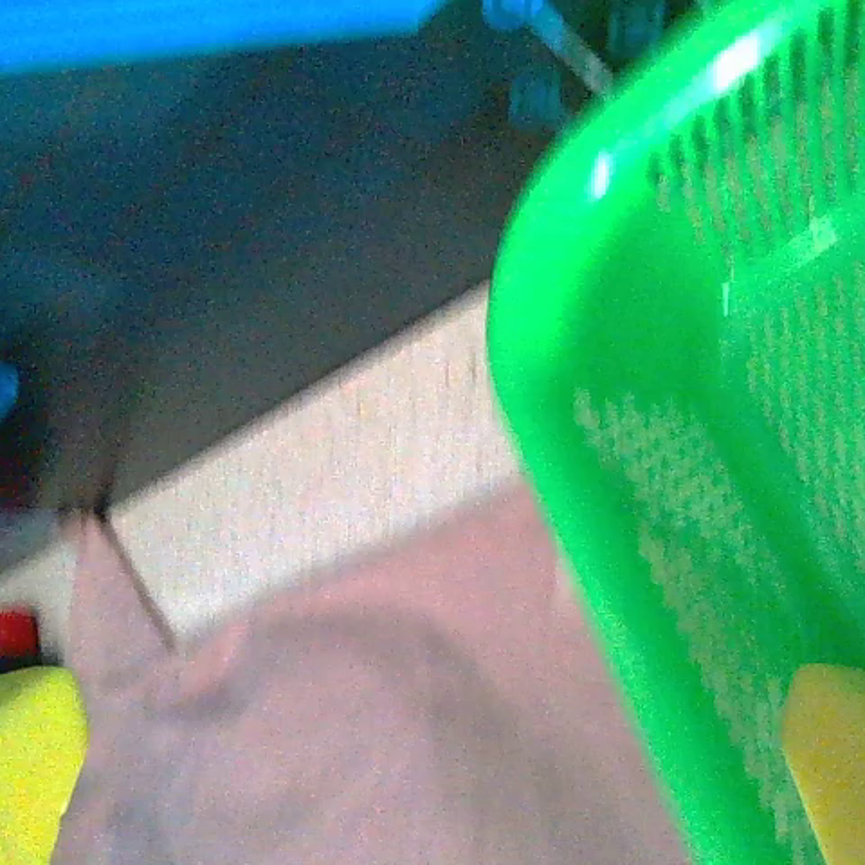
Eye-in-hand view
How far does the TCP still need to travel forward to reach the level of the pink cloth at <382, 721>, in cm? 19.5cm in the pointing direction.
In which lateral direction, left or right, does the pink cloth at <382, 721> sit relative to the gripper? Left, I think.
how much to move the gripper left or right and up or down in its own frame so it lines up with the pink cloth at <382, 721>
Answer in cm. It's 2.2cm to the left and 22.1cm down in the gripper's frame.
